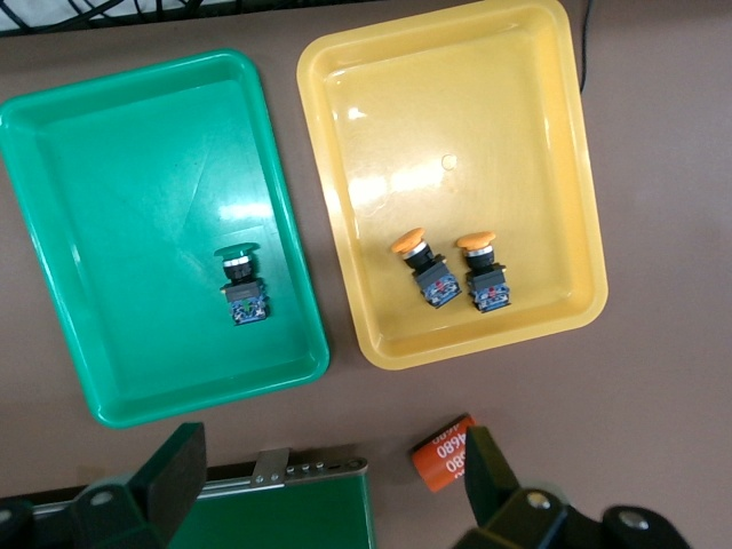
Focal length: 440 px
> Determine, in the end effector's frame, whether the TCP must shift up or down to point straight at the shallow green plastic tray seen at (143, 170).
Up
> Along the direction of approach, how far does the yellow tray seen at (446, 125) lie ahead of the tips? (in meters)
0.309m
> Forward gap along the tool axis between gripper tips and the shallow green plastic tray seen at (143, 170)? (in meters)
0.299m
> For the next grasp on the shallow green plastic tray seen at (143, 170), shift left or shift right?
Left
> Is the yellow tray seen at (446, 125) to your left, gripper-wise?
No
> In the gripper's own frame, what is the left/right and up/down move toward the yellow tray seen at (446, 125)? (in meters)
Right: 0.093m; up: 0.180m
